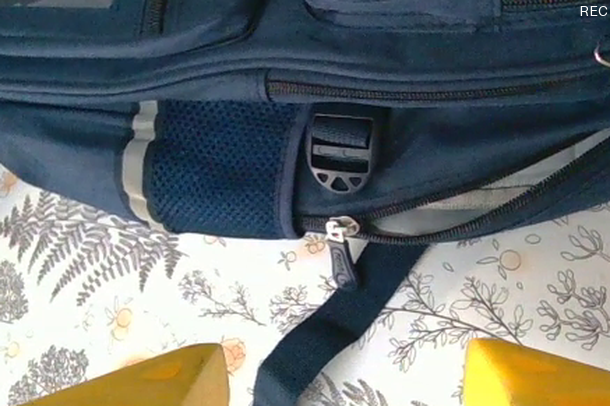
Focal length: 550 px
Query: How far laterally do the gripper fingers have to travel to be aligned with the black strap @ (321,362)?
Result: 0.3 in left
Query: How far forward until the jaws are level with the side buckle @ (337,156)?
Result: approximately 5.7 in
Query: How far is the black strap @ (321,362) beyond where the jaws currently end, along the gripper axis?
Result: approximately 4.4 in
